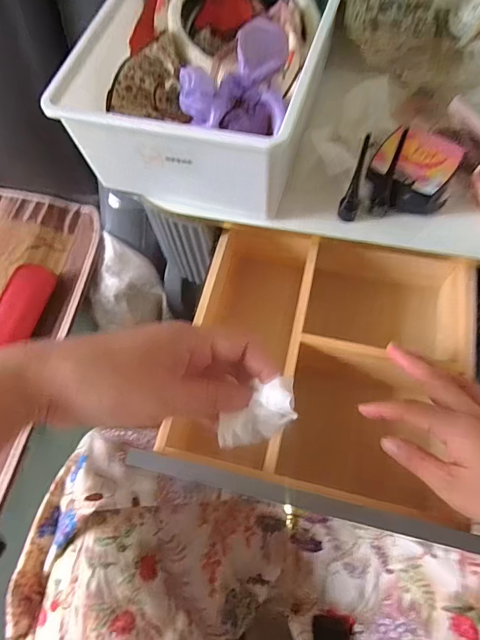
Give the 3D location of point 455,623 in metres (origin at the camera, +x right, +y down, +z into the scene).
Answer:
(0.203, 0.287, 0.390)

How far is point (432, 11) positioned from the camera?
16.67 inches

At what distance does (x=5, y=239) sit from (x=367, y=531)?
0.637 meters

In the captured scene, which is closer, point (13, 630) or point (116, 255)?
point (13, 630)

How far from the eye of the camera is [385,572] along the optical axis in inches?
18.56

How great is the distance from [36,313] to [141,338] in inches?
15.95

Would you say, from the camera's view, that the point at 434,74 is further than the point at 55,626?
Yes

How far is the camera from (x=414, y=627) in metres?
0.406

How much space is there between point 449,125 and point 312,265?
0.645 feet

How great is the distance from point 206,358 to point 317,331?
0.897ft

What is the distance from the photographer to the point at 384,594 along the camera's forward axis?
45.9 cm

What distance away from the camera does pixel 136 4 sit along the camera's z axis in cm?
41.3

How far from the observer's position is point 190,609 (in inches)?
16.54

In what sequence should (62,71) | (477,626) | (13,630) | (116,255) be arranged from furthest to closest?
(116,255) > (13,630) > (477,626) > (62,71)

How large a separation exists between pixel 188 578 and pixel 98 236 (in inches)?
17.87

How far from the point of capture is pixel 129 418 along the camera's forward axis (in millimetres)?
219

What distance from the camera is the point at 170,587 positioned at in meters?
0.424

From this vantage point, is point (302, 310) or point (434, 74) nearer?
point (302, 310)

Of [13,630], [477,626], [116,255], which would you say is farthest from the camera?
[116,255]

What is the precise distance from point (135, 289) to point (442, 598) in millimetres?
507

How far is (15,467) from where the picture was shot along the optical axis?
1.625ft

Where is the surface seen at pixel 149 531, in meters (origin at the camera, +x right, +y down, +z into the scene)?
(-0.098, 0.229, 0.447)

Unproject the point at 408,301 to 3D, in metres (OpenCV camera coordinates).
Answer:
(0.196, -0.021, 0.480)
